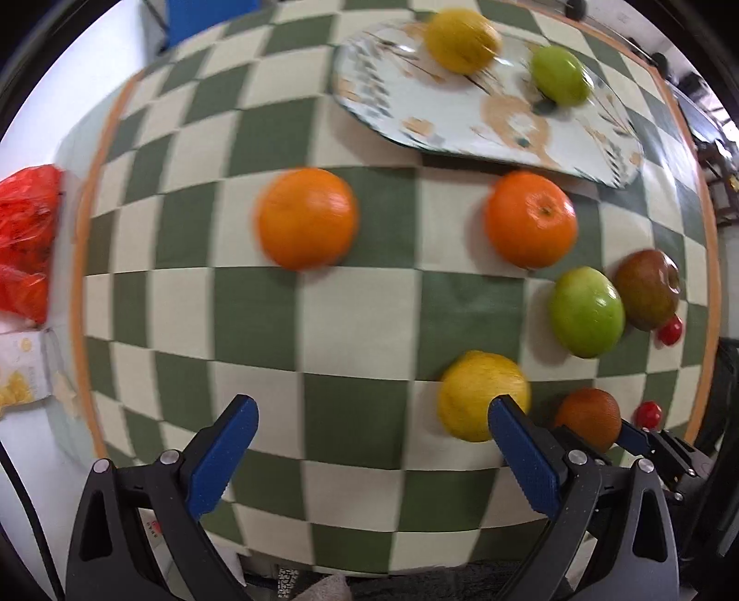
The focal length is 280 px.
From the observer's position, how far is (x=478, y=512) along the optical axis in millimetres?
191

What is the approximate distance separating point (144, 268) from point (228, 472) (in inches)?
9.17

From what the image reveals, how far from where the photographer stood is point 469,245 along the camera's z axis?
181 millimetres

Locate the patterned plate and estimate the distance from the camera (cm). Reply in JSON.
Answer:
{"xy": [462, 107], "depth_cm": 16.7}

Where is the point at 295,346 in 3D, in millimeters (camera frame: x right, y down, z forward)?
(-54, 23, 195)

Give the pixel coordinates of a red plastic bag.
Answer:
(27, 241)

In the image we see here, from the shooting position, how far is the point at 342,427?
0.196 metres

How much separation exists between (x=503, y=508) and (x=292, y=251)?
0.267 meters

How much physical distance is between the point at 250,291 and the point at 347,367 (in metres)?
0.091

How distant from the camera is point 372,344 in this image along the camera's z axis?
0.625ft

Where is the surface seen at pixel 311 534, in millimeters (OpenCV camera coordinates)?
(-57, 210, 205)

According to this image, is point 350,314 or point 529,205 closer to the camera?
point 529,205

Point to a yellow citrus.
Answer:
(462, 39)

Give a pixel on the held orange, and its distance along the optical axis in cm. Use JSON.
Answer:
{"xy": [589, 416], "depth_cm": 13.2}

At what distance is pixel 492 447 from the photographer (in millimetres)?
187

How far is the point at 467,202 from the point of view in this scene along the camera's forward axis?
0.180 metres

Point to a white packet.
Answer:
(23,375)

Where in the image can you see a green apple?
(559, 76)

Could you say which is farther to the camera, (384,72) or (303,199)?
(384,72)

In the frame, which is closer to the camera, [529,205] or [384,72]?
[529,205]

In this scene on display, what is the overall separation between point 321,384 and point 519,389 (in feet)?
0.432

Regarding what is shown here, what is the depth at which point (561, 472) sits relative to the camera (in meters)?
0.056

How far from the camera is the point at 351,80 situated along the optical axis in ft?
0.522
